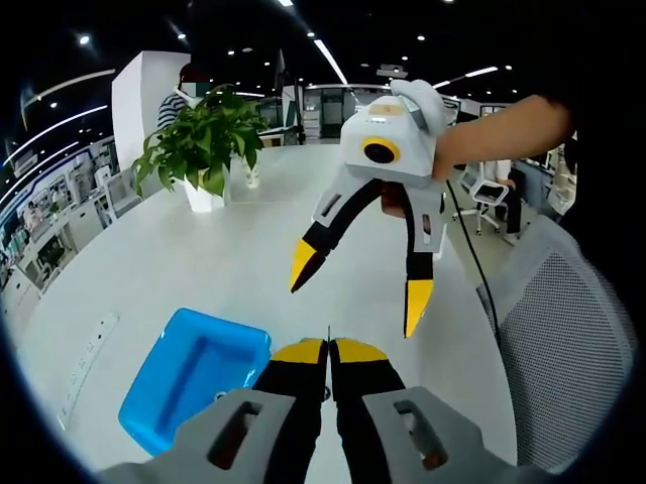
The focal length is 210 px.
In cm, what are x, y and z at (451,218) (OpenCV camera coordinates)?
(138.8, -27.0, 208.9)

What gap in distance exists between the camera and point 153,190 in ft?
6.205

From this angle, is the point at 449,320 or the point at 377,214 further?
the point at 377,214

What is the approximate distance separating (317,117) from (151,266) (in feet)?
19.807

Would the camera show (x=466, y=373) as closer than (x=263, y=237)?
Yes

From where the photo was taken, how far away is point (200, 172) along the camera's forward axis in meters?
0.421

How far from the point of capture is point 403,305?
0.263m

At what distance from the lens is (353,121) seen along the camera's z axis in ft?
0.438

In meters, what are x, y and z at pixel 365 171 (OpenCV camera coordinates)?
(0.033, -0.061, 0.175)

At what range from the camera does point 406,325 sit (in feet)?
0.488

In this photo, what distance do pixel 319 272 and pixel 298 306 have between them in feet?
0.232

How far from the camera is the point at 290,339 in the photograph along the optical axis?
226mm

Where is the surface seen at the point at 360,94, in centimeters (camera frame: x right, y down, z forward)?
(90.5, -402.0, 472.5)

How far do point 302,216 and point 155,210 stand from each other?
1.963 ft

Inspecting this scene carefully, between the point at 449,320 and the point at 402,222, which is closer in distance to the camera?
the point at 449,320

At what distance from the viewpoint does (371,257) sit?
0.350m

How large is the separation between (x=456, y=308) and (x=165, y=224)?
28.21 inches

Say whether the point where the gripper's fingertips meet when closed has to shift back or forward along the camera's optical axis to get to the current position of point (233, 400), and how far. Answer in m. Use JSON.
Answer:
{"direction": "back", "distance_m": 0.068}

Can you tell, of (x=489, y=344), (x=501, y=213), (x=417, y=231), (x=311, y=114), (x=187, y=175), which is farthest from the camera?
(x=311, y=114)

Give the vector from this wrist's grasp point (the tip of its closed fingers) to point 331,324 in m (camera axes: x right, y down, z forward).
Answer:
(0.001, 0.040, 0.129)

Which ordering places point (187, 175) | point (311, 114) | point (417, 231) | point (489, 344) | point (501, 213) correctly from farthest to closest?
point (311, 114) > point (501, 213) > point (187, 175) > point (489, 344) > point (417, 231)

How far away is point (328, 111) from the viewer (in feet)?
16.745

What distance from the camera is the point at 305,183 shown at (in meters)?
0.698

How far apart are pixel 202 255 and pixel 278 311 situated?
216mm

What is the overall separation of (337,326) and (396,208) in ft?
0.494

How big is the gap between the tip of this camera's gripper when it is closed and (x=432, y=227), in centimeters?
11.7

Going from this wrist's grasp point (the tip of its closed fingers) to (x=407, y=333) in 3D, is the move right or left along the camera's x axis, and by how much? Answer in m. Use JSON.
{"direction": "right", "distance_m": 0.058}
